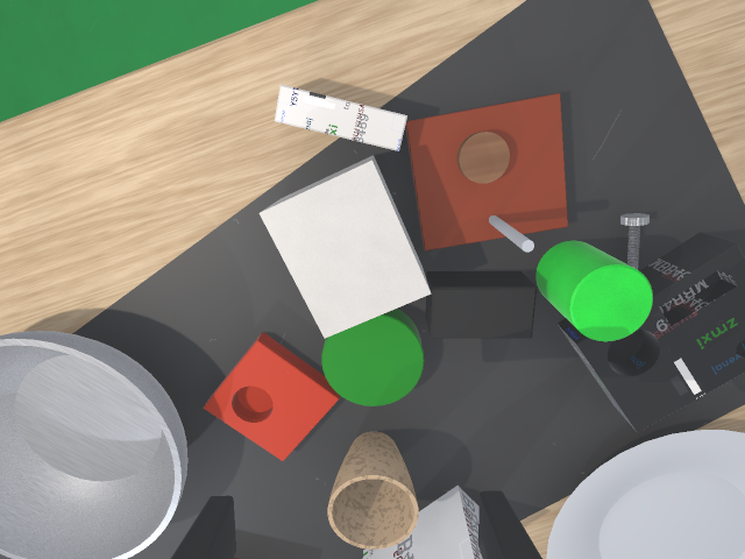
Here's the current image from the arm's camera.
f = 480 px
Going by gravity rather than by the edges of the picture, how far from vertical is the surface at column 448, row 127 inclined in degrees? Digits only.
90

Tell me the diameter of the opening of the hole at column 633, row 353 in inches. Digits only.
1

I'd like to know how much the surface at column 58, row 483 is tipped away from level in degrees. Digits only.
38

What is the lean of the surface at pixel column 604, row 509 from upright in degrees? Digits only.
69

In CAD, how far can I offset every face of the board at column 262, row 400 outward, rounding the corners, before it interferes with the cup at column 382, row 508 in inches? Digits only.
1

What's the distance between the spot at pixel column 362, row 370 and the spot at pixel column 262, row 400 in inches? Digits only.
3

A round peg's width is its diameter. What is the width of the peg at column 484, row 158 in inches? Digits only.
1

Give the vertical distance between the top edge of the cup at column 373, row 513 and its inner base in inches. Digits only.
2

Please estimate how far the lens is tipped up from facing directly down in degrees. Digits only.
17

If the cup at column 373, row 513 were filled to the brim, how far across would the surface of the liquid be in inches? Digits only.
2

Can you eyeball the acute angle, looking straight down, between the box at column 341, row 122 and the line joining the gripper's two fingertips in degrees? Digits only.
14

